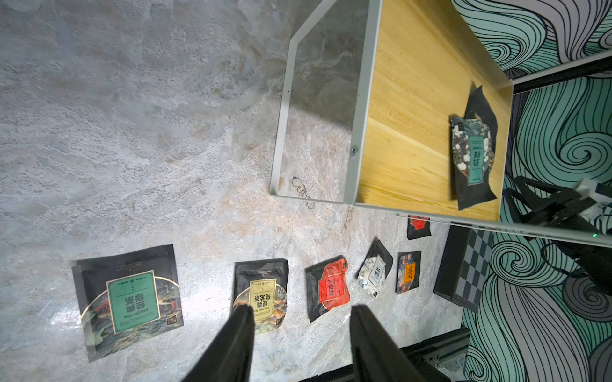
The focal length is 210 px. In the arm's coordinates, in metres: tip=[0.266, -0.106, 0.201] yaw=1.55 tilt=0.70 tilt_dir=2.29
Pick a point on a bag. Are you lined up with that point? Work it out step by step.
Bag: at (260, 276)
Spot straight below the gripper: (217, 236)
Gap right in the picture ≈ 0.054 m
Gap up in the picture ≈ -0.056 m
Picture right, in the arm's axes = (cos(yaw), sin(yaw)) = (cos(1.55), sin(1.55)) = (0.021, 1.000)
Picture up, in the arm's axes = (-sin(yaw), cos(yaw)) = (-1.000, 0.021)
Move = gap right × picture right + gap up × picture up = 0.054 × (0.021, 1.000) + (-0.056) × (-1.000, 0.021) = (0.057, 0.053) m
New position = tip + move = (0.266, -0.106) + (0.057, 0.053) = (0.323, -0.053) m
Distance to move = √(0.057² + 0.053²) = 0.078 m
Lined up (within 0.02 m)? 0.078 ≥ 0.02, so no
